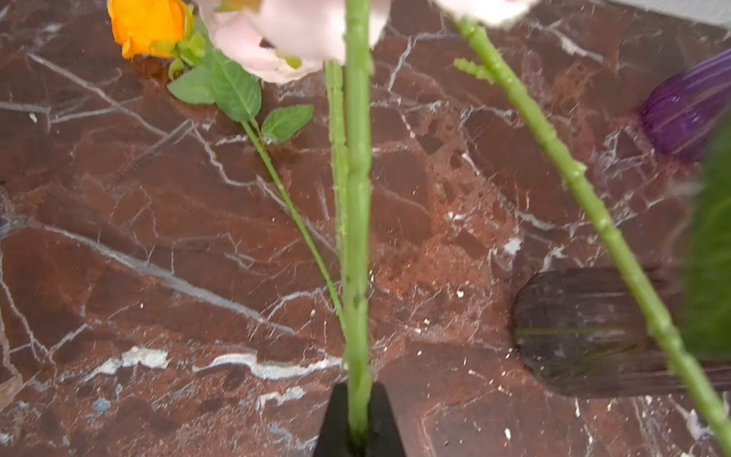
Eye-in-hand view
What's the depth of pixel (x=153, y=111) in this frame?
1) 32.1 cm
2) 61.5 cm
1
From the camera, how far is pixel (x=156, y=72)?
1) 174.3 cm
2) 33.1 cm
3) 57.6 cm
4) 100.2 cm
2
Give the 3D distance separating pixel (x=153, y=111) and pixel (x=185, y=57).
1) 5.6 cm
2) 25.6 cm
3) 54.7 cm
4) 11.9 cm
1
